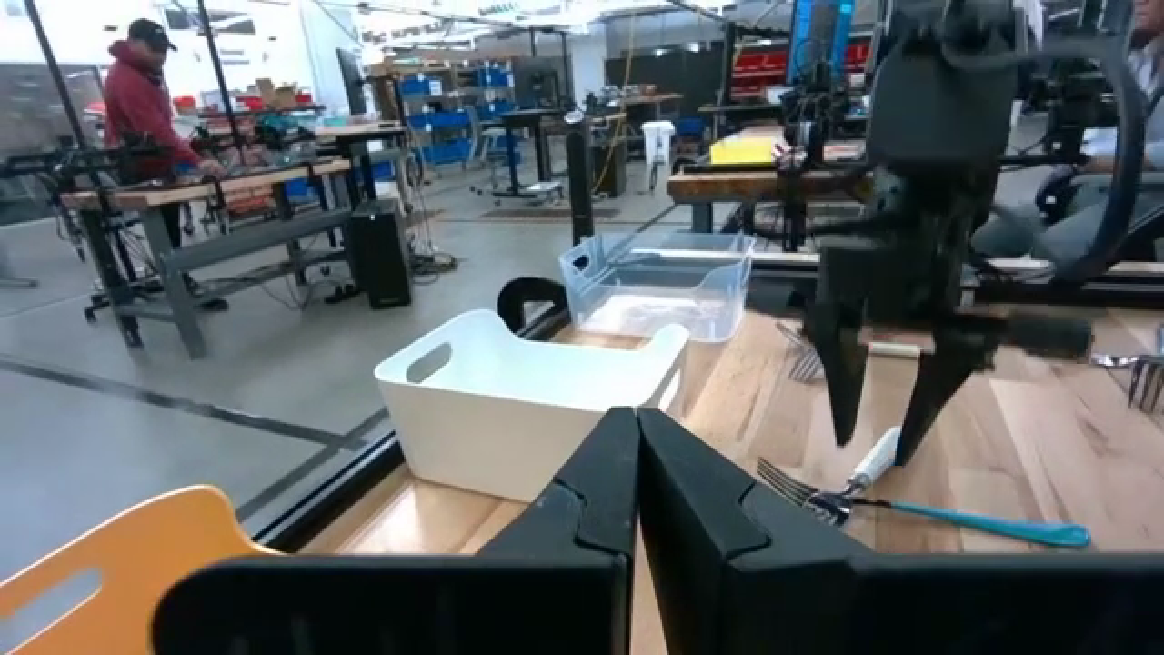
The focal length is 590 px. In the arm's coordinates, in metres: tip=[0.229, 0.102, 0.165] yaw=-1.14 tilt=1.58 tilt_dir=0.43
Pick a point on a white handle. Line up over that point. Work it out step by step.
White handle: at (875, 453)
Where the gripper would land: below the image
Gap right in the image: about 0.172 m
Gap up in the image: about 0.254 m
Image right, in the arm's axes = (cos(yaw), sin(yaw)) = (cos(-1.14), sin(-1.14)) = (0.418, -0.909)
Image up, in the arm's axes = (-sin(yaw), cos(yaw)) = (0.909, 0.418)
Move = gap right * image right + gap up * image up = 0.172 * (0.418, -0.909) + 0.254 * (0.909, 0.418) = (0.303, -0.050) m
New position = tip + move = (0.229, 0.102) + (0.303, -0.050) = (0.532, 0.052) m
Length of the move = sqrt(0.303^2 + (-0.050)^2) = 0.307 m
Already lined up (within 0.02 m)? 0.307 >= 0.02, so no
